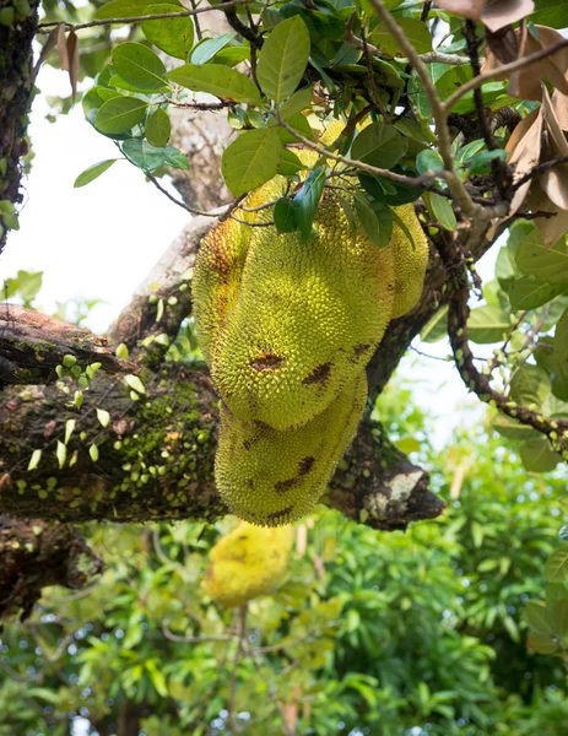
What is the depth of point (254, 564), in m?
2.010
